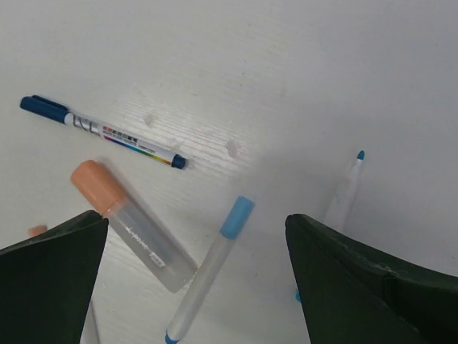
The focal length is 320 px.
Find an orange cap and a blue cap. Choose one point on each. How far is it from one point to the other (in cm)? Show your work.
Orange cap: pixel (92, 179), depth ~ 23.3 cm
Blue cap: pixel (235, 221), depth ~ 22.5 cm
Difference across the image ~ 10.9 cm
Depth difference = 23.3 - 22.5 = 0.8 cm
Total distance = sqrt(difference across the image**2 + depth difference**2) = sqrt(10.9**2 + 0.8**2) = 10.9 cm
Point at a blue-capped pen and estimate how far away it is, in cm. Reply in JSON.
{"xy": [35, 104], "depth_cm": 24.8}
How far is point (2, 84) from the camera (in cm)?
26.3
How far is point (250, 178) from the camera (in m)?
0.23
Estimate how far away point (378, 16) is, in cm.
21.5
